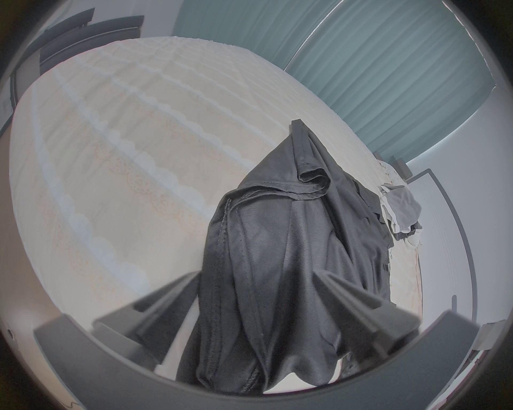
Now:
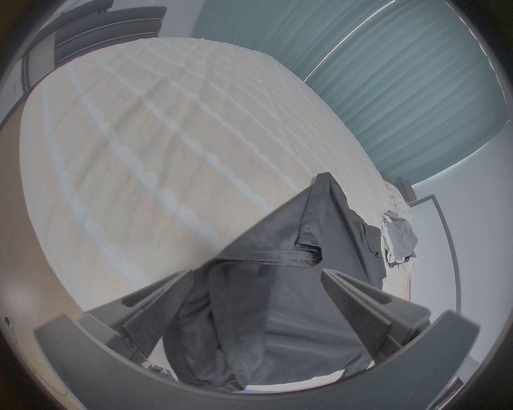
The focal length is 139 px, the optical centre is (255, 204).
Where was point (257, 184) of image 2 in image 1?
[212, 125]
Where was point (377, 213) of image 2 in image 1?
[372, 183]
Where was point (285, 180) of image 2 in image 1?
[249, 126]
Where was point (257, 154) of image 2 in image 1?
[216, 105]
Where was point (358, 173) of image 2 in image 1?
[346, 144]
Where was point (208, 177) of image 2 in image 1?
[158, 118]
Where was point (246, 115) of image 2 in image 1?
[209, 81]
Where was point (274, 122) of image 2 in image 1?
[240, 87]
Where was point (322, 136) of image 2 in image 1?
[299, 106]
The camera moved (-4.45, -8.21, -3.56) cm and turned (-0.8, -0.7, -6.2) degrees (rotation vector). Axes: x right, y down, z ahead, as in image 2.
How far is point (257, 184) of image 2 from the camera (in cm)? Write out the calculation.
Same point in image 1: (212, 125)
Lens distortion: too large to triangulate
Depth by eye ≈ 19.5 cm
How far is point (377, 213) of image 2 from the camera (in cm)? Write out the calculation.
Same point in image 1: (372, 183)
Lens distortion: too large to triangulate
Depth by eye ≈ 49.2 cm
